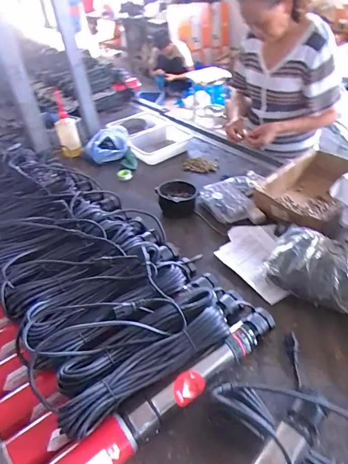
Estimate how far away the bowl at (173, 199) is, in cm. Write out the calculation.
Edges: (154, 191), (197, 191)
Real span: about 13.9 cm
Span in pixels = 197 - 154 = 43 px
Focal length: about 350 px
Depth = focal length * real span / span in pixels = 350 * 13.9 / 43 = 113.1 cm
